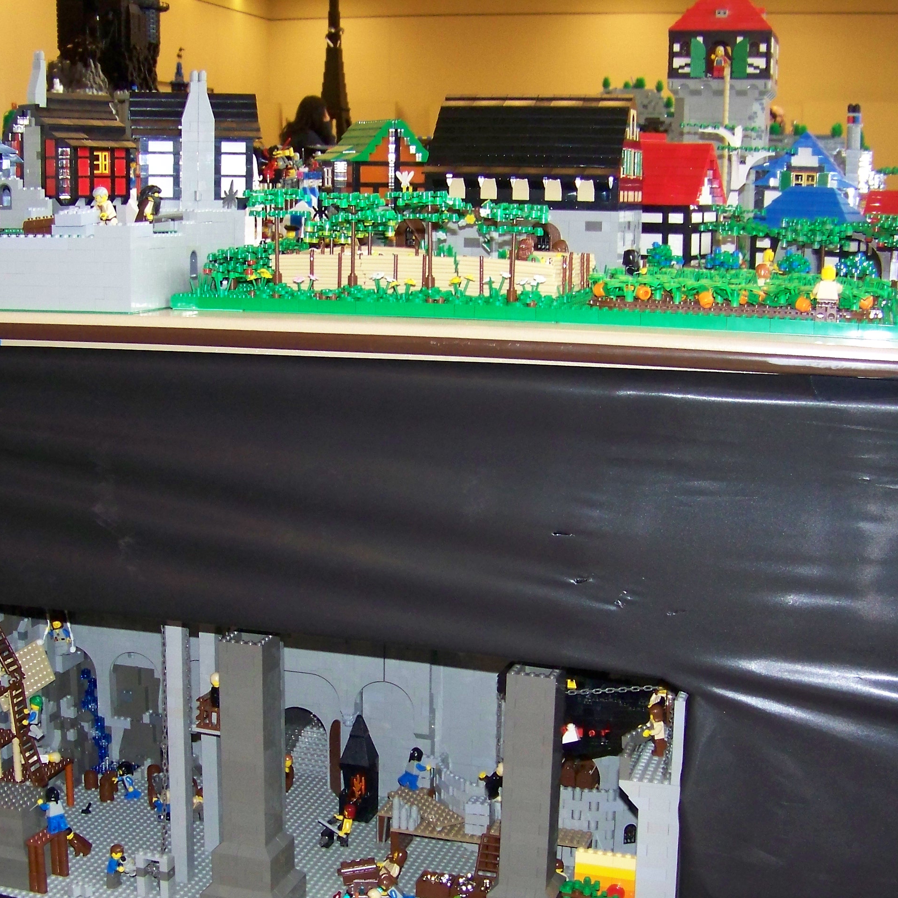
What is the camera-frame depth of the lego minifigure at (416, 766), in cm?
155.2
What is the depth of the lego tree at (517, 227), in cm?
114.8
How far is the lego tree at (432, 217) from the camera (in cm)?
117.6
